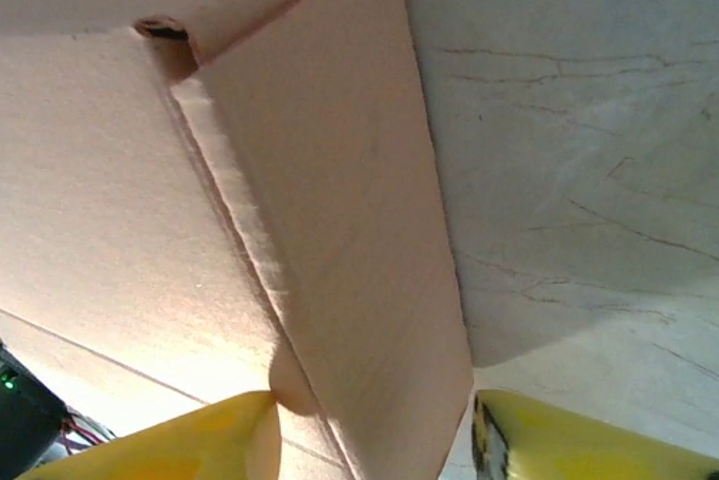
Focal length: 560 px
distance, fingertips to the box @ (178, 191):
0.051 meters
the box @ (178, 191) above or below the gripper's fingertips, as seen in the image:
above
